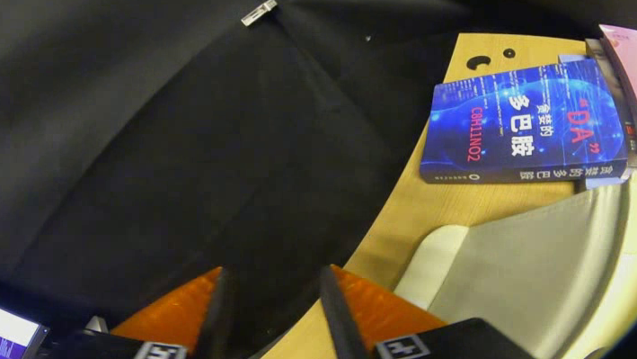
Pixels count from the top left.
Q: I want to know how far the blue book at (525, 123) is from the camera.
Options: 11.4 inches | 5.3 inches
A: 11.4 inches
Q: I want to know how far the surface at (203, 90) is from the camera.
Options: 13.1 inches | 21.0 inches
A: 21.0 inches
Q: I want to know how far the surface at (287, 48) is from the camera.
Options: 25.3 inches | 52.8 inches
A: 25.3 inches
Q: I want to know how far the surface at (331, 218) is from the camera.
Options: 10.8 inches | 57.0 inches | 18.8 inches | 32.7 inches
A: 32.7 inches
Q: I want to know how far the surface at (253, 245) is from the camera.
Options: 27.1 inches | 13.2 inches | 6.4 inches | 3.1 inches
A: 27.1 inches
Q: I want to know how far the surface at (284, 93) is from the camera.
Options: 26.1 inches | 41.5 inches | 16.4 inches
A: 26.1 inches
